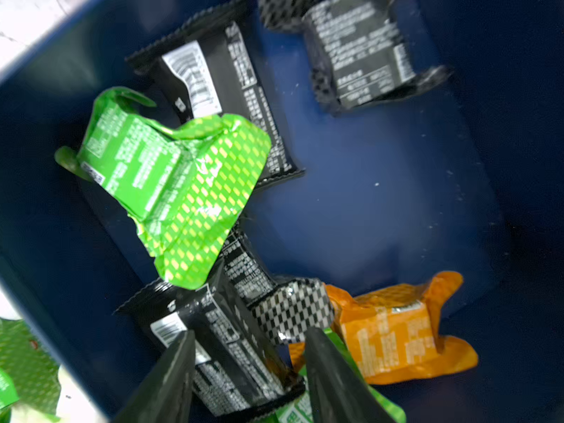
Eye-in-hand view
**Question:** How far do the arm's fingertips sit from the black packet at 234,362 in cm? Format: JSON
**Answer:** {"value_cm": 1.5}

